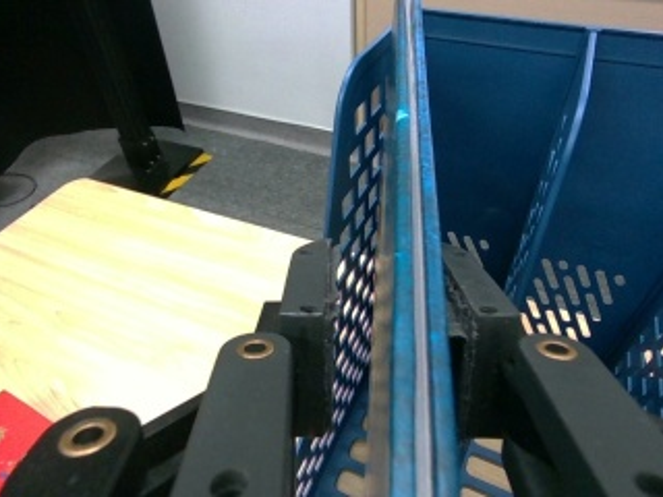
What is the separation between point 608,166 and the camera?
225mm

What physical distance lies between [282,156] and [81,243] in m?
1.215

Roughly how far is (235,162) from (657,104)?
157.0cm

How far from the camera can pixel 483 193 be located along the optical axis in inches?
10.57

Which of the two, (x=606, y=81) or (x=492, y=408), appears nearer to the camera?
(x=492, y=408)

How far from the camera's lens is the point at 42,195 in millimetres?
1599

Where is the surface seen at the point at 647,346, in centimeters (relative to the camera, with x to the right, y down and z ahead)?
(18.1, 5.6, 25.3)

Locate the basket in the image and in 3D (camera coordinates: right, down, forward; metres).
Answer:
[624,133], at (0.140, -0.055, 0.211)

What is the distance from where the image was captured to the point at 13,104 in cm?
147.4

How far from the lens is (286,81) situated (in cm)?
157.2

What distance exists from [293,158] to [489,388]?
5.380 ft

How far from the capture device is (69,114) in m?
1.557

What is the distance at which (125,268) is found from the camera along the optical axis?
485 mm

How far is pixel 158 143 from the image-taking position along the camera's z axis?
1.749m

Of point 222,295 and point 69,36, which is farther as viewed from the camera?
point 69,36

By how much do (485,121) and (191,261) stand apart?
1.150 ft

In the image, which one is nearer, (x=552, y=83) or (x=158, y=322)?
(x=552, y=83)

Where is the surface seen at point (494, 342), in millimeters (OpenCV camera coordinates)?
(27, 16, 74)
